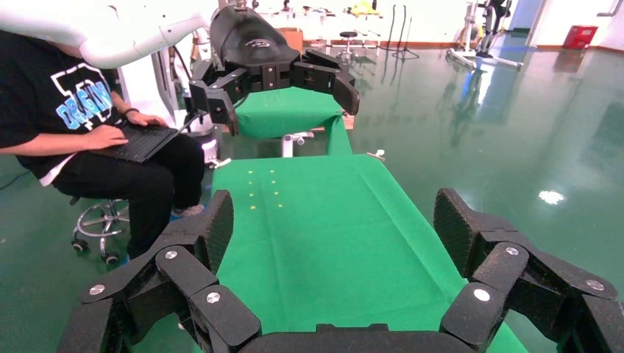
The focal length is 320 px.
What's the camera's distance to the seated person located at x=87, y=139? Use meters.
1.145
I'd like the distance from the camera to point x=145, y=200. Use meters.
1.241
What is the direct line distance between point x=45, y=168 and the seated person located at x=87, y=139? Use meters.
0.168
Give me the depth of point x=121, y=216. Use meters.
1.627
Need depth of point x=1, y=251 from the camera. Use meters.
1.564
Using depth, how far is point x=121, y=216 from point x=61, y=89? Use meters.
0.751
Depth to point x=94, y=109, please. Use meters.
1.210
